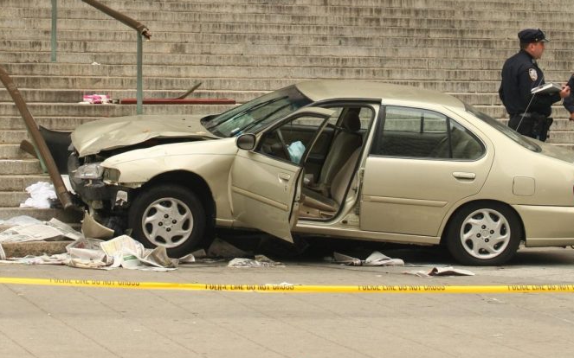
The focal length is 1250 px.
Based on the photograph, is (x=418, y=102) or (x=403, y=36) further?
(x=403, y=36)

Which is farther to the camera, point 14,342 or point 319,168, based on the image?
point 319,168

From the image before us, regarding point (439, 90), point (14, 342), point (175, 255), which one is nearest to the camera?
point (14, 342)

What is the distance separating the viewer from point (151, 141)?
10330mm

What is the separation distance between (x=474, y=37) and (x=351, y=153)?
7.33 meters

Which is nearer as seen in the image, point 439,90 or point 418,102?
point 418,102

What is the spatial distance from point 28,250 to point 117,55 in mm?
5486

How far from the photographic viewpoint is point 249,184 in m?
10.1

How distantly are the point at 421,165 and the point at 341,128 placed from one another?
98 centimetres

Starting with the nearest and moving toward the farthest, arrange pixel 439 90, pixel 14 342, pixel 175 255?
pixel 14 342 < pixel 175 255 < pixel 439 90

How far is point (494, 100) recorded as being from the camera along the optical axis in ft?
50.9

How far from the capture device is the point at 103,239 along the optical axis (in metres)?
10.3

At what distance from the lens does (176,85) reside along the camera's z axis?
15.0m

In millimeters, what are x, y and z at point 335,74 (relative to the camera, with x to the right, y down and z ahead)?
(617, -1328, 15947)

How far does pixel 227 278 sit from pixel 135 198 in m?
1.07

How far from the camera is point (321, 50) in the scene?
16428mm

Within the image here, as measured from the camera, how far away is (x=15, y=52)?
15013 mm

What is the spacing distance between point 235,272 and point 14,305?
217 cm

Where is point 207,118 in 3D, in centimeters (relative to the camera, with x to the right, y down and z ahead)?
(-73, -56, 1157)

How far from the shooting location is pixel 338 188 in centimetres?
1068

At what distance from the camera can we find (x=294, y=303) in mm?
8745

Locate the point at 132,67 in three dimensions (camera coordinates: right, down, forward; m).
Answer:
(-1.85, -1.34, 15.08)

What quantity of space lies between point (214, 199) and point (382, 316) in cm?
230
